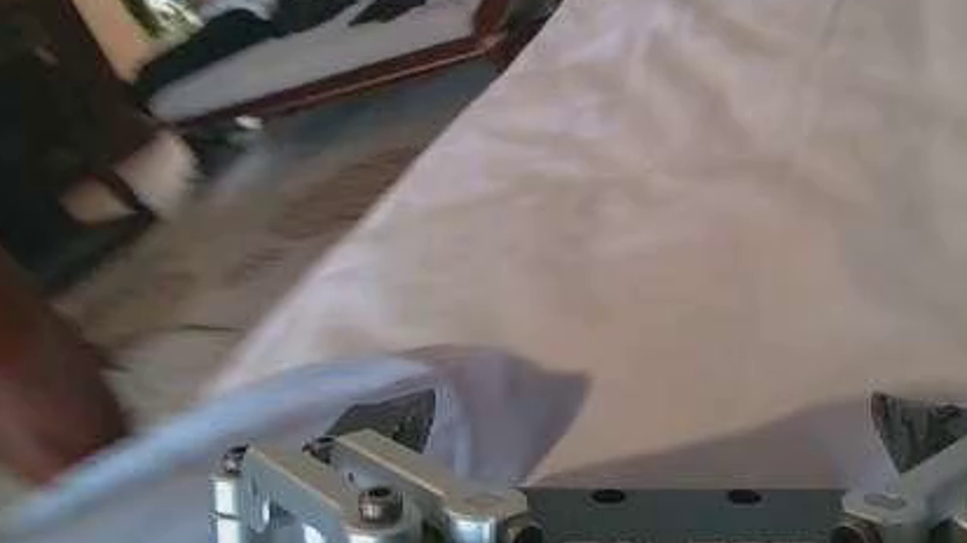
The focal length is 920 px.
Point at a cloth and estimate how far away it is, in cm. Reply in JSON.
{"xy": [232, 29], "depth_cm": 381.6}
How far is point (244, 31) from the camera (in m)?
3.83
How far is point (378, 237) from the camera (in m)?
0.73
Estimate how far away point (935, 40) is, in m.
0.72
